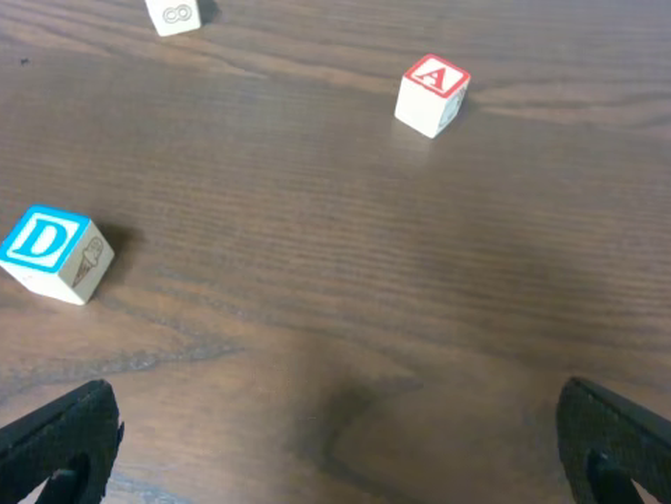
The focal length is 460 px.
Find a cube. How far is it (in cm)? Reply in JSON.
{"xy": [56, 254], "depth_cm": 18.9}
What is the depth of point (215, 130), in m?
0.271
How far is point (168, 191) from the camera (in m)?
0.247
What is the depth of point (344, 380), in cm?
19.9
